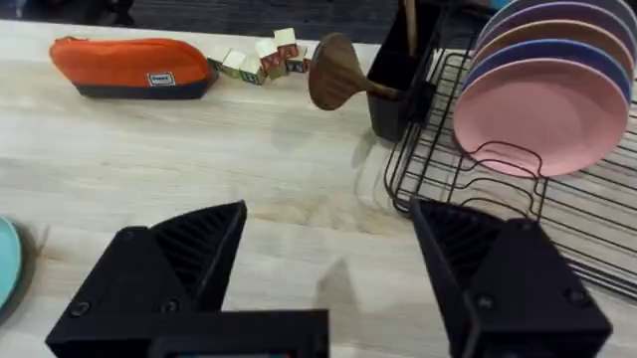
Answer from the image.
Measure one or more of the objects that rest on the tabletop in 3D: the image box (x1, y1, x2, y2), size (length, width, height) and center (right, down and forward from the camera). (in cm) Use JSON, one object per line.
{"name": "orange pencil case", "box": [50, 37, 218, 99], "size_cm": [22.3, 4.9, 9.3], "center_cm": [-27.9, -16.3, 55.4]}

